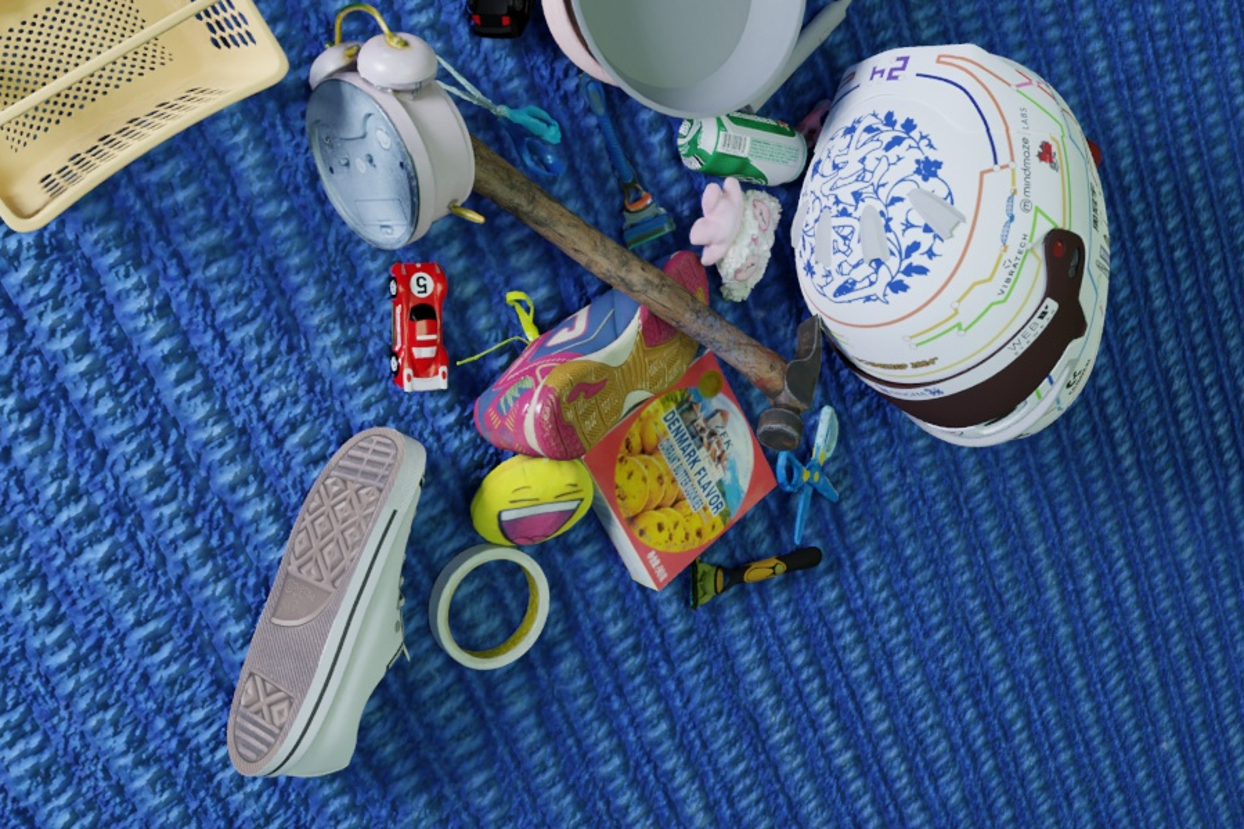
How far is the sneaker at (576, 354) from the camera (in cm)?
95.8
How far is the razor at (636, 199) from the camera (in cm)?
97.8
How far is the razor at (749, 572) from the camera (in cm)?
109.6
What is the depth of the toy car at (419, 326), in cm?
90.5
